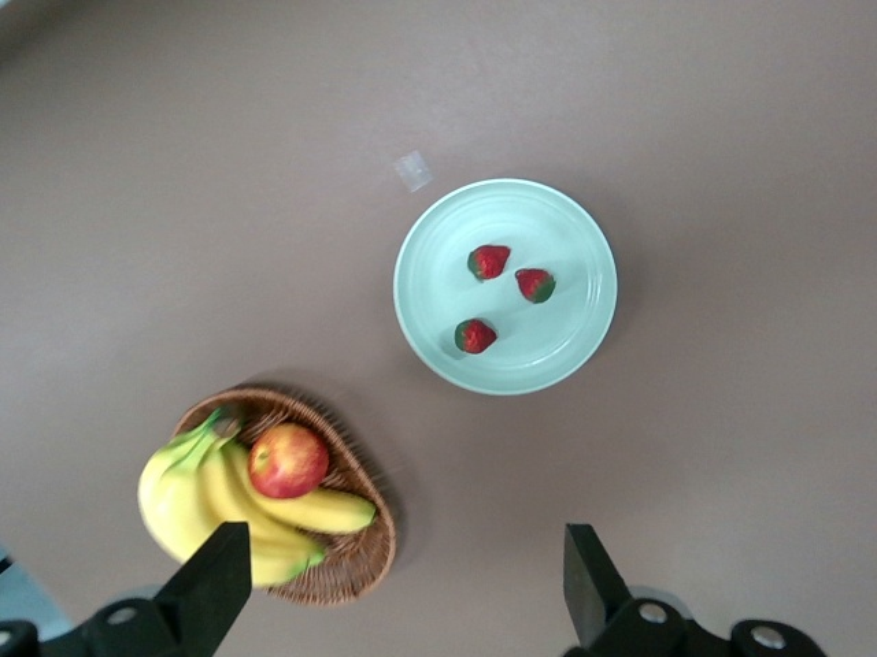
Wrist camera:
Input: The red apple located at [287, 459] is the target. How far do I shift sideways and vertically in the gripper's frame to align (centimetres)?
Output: 14 cm left / 9 cm down
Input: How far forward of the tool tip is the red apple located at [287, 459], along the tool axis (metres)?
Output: 0.33 m
